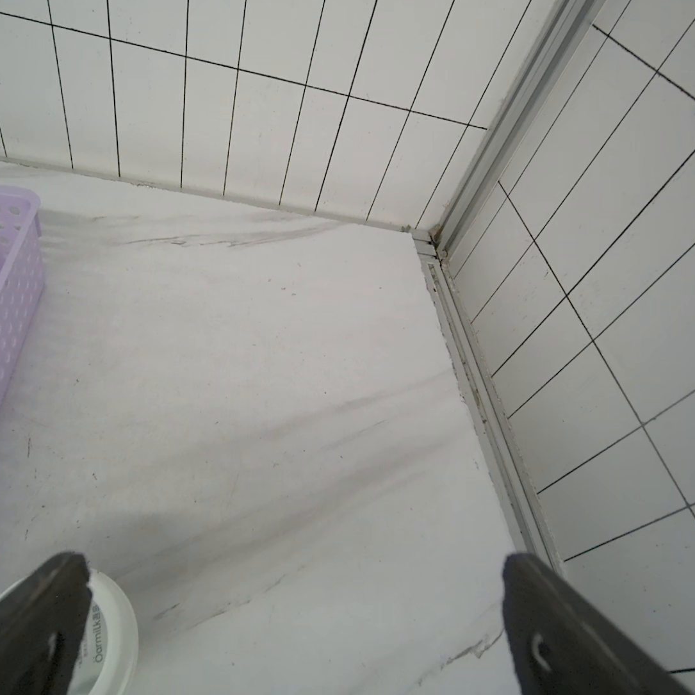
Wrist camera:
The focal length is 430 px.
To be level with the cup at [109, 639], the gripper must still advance 5.4 cm.
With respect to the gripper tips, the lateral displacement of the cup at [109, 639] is 8.6 cm to the left.
